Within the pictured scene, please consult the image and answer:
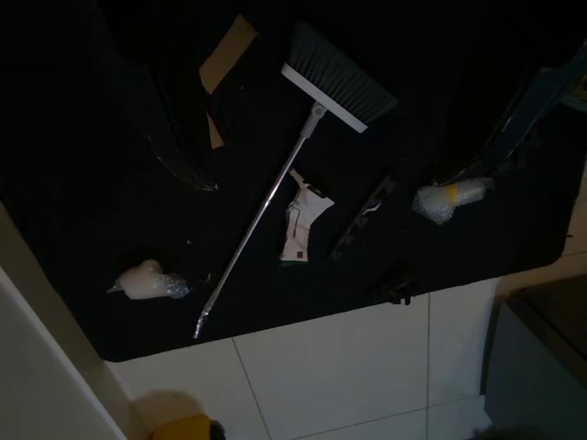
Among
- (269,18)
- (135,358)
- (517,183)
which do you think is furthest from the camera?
(135,358)

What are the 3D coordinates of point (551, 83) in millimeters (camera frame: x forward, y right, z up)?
(66, 47, 26)

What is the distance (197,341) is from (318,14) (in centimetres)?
66.2

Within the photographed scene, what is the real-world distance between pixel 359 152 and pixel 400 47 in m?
0.17

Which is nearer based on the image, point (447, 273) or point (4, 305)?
point (4, 305)

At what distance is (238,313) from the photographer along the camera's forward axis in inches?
29.76

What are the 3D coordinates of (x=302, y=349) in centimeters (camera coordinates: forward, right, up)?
(84.4, 2.0, -29.4)

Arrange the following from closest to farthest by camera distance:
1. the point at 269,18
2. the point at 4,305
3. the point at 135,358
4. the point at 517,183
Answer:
the point at 269,18 → the point at 4,305 → the point at 517,183 → the point at 135,358

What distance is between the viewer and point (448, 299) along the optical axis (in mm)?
832

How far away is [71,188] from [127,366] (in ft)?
1.40

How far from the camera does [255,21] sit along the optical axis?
1.682 ft

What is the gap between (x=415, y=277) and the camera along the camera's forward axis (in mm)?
771

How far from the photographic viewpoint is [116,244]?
64.6 cm

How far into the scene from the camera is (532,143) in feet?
2.01

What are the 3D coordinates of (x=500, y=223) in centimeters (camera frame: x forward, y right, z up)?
(73.6, 42.2, 0.1)

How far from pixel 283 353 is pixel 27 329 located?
1.658ft

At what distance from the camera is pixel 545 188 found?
0.71 metres

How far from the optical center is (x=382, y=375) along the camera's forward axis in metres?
0.93

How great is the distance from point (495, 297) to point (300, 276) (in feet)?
1.59

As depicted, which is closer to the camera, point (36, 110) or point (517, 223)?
point (36, 110)

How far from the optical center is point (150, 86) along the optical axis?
6.6 centimetres

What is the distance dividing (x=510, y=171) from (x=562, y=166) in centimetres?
10.8

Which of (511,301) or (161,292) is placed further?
(511,301)
